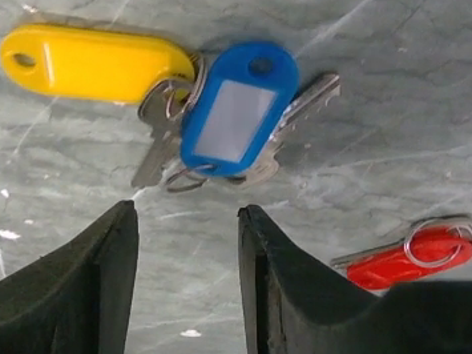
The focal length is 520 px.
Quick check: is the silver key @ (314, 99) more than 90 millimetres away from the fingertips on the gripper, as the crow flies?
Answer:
No
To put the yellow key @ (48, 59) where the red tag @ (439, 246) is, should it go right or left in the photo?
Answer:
Right
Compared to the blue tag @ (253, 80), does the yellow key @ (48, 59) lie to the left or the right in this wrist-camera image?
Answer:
Left
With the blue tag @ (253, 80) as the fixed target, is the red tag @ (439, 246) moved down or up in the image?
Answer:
Up
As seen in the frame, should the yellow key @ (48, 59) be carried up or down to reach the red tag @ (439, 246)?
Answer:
Down
